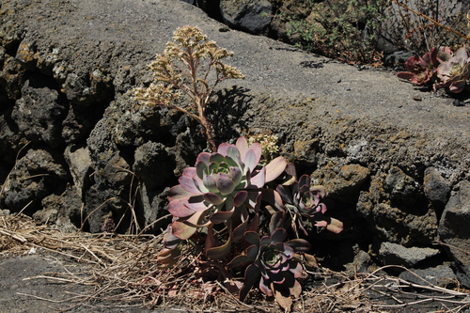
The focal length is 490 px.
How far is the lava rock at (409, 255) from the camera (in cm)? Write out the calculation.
Opposite edges: (380, 245), (439, 253)
Physical size ~ 30.0 cm
Size in pixels = sqrt((439 - 380)**2 + (253 - 245)**2) = 60 px
Distance = focal length * physical size / size in pixels = 490 * 30.0 / 60 = 245.0 cm
